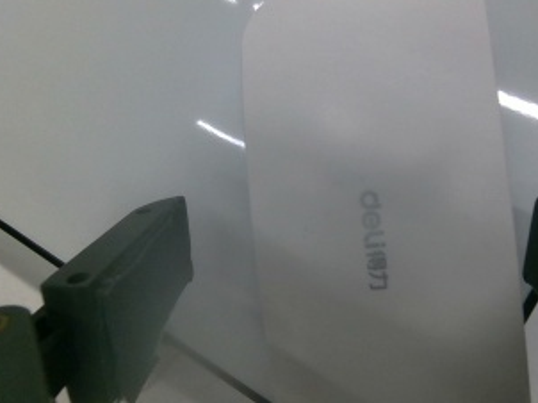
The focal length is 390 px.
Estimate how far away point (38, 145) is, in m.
0.14
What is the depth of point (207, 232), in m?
0.13
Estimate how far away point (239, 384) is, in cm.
12.8
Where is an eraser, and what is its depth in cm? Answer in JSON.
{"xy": [374, 154], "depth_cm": 11.1}
